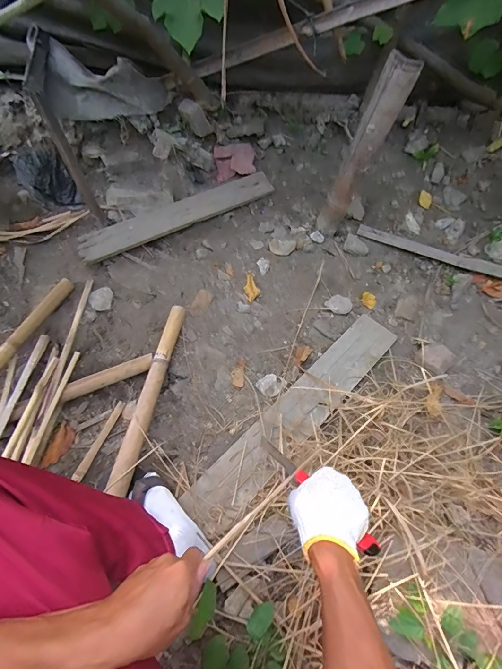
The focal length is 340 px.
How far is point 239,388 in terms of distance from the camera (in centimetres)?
82.8

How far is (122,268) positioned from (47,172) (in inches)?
16.11

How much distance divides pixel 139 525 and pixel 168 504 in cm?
9.8

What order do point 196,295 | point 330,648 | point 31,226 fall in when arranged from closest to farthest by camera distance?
1. point 330,648
2. point 196,295
3. point 31,226

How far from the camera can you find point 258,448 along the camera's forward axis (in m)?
0.754

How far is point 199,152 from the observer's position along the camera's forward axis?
1.091 meters

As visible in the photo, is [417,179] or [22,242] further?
[417,179]

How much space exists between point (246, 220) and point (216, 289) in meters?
0.247

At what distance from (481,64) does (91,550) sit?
135.6 centimetres

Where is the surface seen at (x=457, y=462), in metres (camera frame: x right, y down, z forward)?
(0.433, 0.269, 0.716)

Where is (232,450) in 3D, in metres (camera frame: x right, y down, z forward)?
(-0.042, 0.260, 0.761)

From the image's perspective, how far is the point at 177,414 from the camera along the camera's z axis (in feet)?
2.660

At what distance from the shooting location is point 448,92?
1104 mm

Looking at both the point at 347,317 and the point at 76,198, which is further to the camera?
the point at 76,198

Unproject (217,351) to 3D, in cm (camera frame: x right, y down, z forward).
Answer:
(-8.4, 4.3, 86.5)

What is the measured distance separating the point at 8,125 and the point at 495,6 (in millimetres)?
1299

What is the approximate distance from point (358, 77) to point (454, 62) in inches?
10.54

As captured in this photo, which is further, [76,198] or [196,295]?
[76,198]

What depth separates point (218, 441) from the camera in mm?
777

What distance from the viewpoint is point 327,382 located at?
31.86 inches

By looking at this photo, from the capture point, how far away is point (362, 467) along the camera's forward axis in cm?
69.5

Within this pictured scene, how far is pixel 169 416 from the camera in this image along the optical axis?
2.656ft

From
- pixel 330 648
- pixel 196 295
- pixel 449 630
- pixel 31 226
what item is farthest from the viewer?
pixel 31 226
